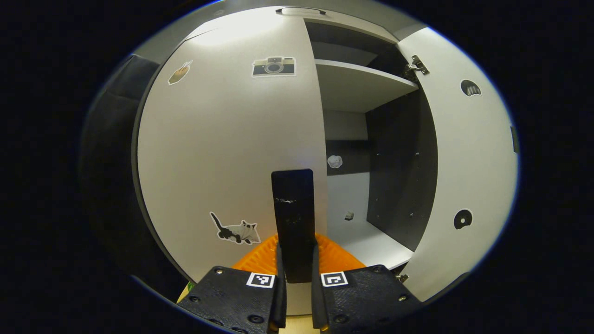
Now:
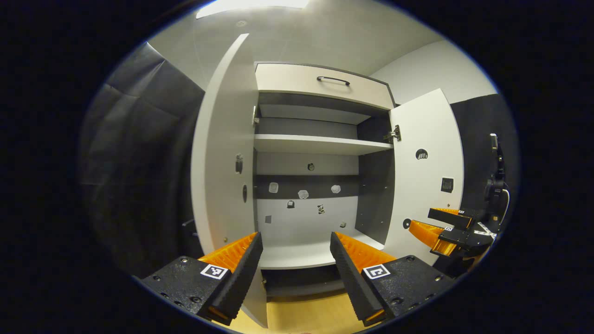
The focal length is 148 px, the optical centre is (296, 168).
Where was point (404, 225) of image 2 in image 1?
[457, 222]
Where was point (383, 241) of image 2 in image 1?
[414, 246]
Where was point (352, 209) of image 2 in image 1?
[363, 193]
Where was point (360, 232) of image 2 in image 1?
[376, 228]
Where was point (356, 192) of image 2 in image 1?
[367, 166]
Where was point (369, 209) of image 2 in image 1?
[386, 193]
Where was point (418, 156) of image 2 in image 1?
[467, 90]
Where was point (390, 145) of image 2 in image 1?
[415, 84]
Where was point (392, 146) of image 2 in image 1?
[418, 84]
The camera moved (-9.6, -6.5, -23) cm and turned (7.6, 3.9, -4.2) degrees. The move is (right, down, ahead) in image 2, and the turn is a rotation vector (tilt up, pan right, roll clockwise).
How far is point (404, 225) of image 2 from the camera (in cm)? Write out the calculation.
Match in image 1: (457, 222)
Lens distortion: too large to triangulate
Depth by eye ≈ 35.4 cm
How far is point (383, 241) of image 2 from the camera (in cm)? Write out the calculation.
Match in image 1: (414, 246)
Lens distortion: too large to triangulate
Depth by eye ≈ 45.7 cm
